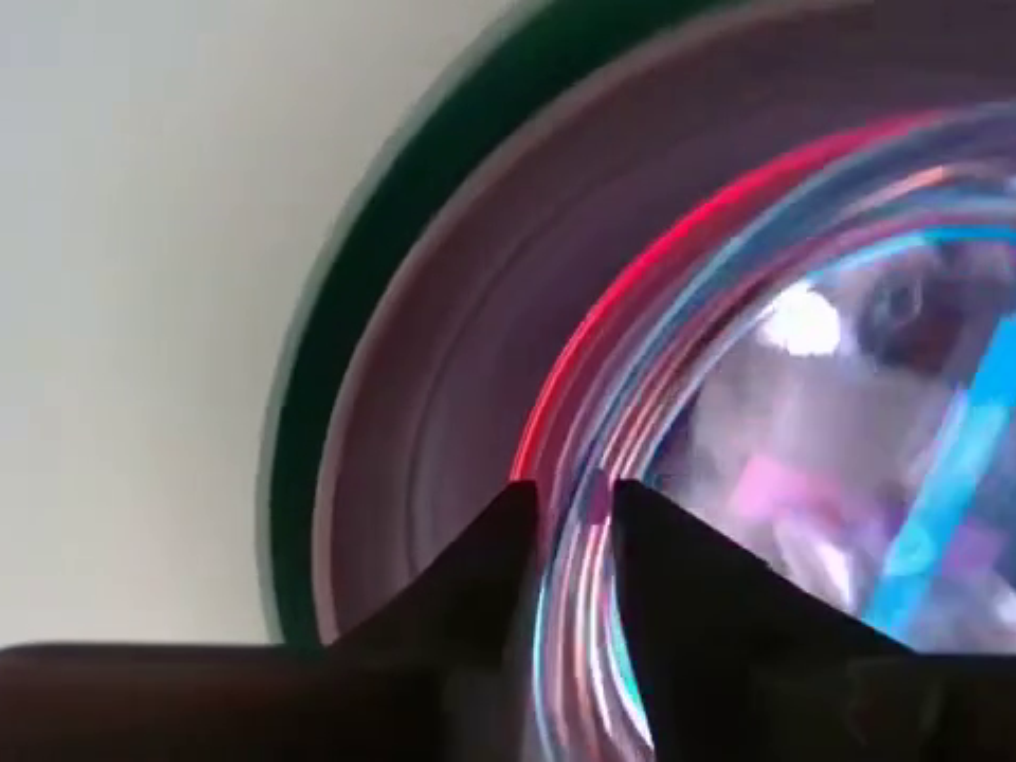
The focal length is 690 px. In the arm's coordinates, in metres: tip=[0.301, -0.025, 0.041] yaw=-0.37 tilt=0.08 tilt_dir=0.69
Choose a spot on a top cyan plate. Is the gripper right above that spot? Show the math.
Top cyan plate: pixel (926, 466)
Spot straight below the gripper: (555, 450)
Offset right in the image ≈ 0.081 m
Offset up in the image ≈ -0.008 m
Image right, in the arm's axes = (cos(yaw), sin(yaw)) = (cos(-0.37), sin(-0.37)) = (0.932, -0.362)
Image up, in the arm's axes = (-sin(yaw), cos(yaw)) = (0.362, 0.932)
Move = offset right · image right + offset up · image up = 0.081 · (0.932, -0.362) + (-0.008) · (0.362, 0.932) = (0.073, -0.037) m
Target = tip + move = (0.301, -0.025) + (0.073, -0.037) = (0.374, -0.062) m
Distance to move = √(0.073² + (-0.037)²) = 0.082 m
Lined up (within 0.02 m)? 0.082 ≥ 0.02, so no
